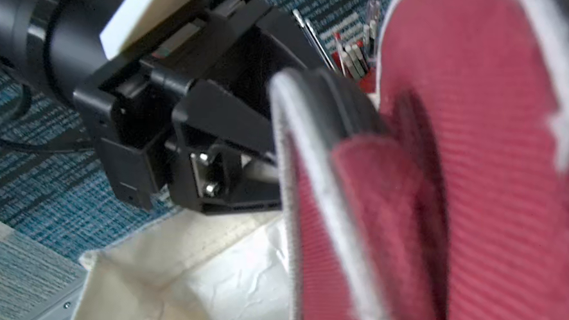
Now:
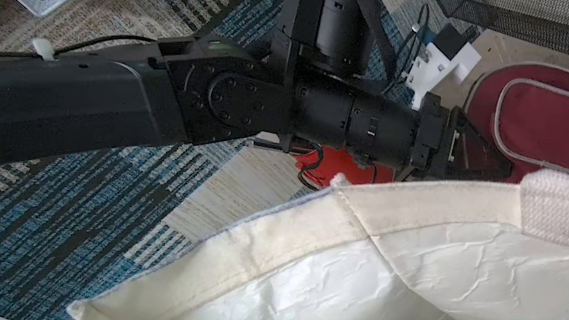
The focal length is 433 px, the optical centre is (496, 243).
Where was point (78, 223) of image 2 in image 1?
[72, 121]
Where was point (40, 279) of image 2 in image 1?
[21, 173]
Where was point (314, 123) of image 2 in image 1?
moved
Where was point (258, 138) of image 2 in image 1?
moved
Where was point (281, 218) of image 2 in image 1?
moved
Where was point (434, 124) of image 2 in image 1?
moved
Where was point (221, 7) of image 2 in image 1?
out of view
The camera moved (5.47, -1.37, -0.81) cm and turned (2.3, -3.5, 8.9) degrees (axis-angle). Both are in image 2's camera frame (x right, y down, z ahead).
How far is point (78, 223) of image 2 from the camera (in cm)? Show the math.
Match in image 1: (72, 121)
Lens distortion: small, but non-square pixels can throw off triangulation
Estimated depth ≈ 59.1 cm
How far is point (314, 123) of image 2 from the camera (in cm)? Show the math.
Match in image 1: it moved, so can't triangulate
Estimated depth ≈ 34.9 cm
